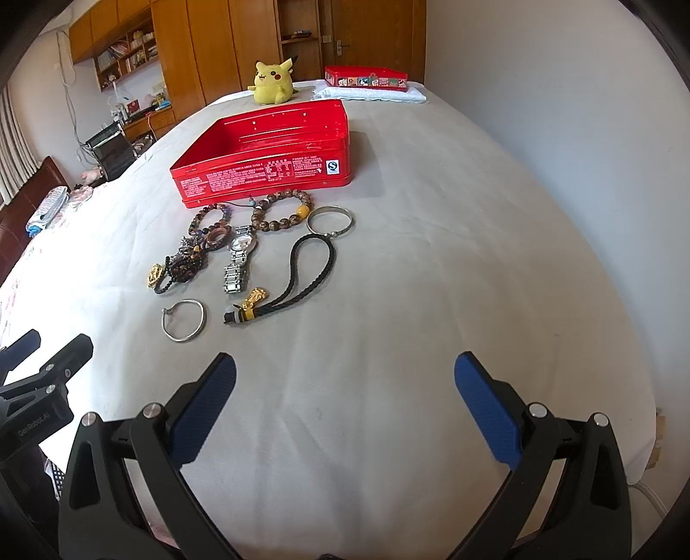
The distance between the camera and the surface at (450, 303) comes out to 21.0 cm.
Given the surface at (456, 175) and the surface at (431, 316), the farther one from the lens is the surface at (456, 175).
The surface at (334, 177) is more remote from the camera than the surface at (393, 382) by 14.3 cm.
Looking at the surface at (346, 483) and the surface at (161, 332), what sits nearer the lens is the surface at (346, 483).
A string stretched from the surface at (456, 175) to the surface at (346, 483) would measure 39.6 cm.
